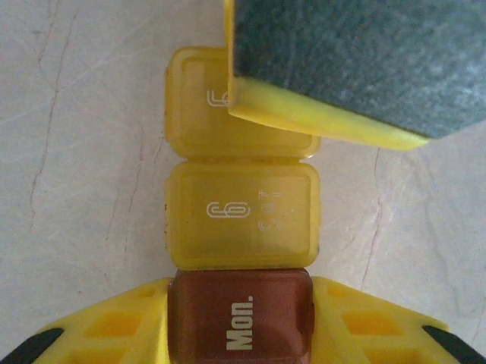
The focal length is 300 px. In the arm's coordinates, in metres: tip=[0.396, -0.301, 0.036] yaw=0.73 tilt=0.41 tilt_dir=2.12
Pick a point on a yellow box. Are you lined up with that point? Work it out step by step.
Yellow box: pixel (237, 215)
Going straight down, the gripper lands at: (241, 295)
Offset right in the image ≈ -0.002 m
Offset up in the image ≈ 0.027 m
Image right, in the arm's axes = (cos(yaw), sin(yaw)) = (cos(0.73), sin(0.73)) = (0.745, 0.667)
Image up, in the arm's axes = (-sin(yaw), cos(yaw)) = (-0.667, 0.745)
Move = offset right * image right + offset up * image up = -0.002 * (0.745, 0.667) + 0.027 * (-0.667, 0.745) = (-0.019, 0.019) m
New position = tip + move = (0.396, -0.301) + (-0.019, 0.019) = (0.377, -0.282) m
Length of the move = sqrt((-0.019)^2 + 0.019^2) = 0.027 m
Lined up (within 0.02 m)? 0.027 >= 0.02, so no
